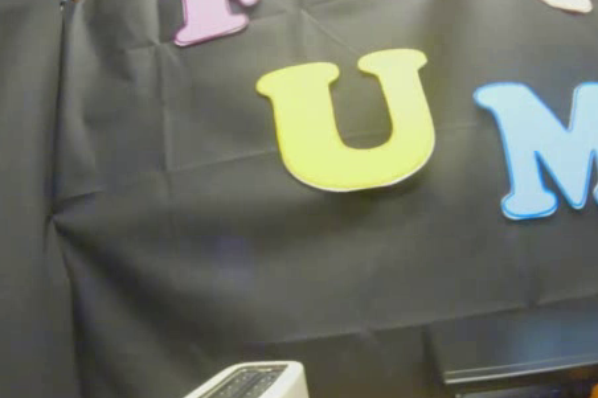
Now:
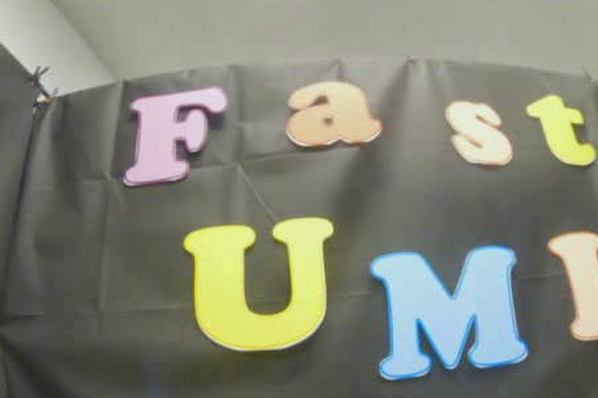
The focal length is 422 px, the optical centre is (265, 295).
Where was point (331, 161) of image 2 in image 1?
[406, 1]
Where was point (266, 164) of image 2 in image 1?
[335, 7]
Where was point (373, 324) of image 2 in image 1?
[487, 158]
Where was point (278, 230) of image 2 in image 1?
[364, 63]
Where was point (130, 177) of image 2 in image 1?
[182, 38]
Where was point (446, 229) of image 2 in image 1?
[544, 66]
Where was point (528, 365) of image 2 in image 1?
out of view
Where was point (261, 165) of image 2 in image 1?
[329, 9]
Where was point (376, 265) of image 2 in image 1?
[480, 94]
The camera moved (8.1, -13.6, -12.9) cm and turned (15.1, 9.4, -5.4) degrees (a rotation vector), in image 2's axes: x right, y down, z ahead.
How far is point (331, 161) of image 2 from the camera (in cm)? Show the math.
Match in image 1: (406, 1)
Lens distortion: too large to triangulate
Depth by eye ≈ 108.5 cm
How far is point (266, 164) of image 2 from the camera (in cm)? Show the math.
Match in image 1: (335, 7)
Lens distortion: too large to triangulate
Depth by eye ≈ 110.2 cm
